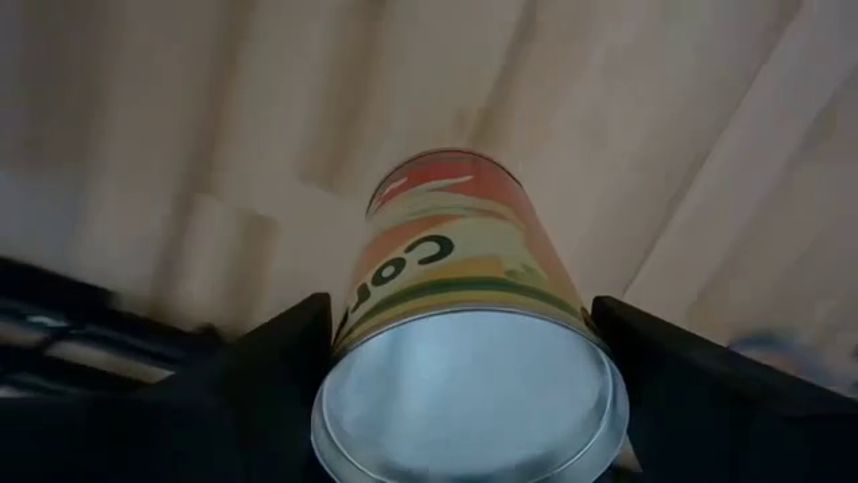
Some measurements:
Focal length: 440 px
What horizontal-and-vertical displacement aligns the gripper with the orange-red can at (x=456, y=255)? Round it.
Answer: Left: 0 cm, up: 2 cm
